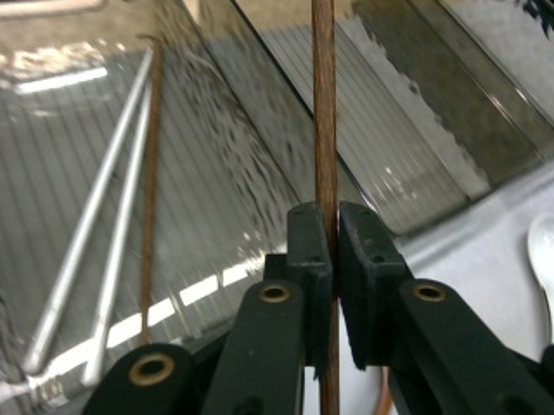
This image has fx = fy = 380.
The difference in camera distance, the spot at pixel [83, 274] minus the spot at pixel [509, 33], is -18.5cm.
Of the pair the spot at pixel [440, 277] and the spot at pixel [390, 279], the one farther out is the spot at pixel [440, 277].
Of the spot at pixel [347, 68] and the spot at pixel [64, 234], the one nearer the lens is the spot at pixel [64, 234].
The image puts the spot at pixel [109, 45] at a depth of 30.9cm.
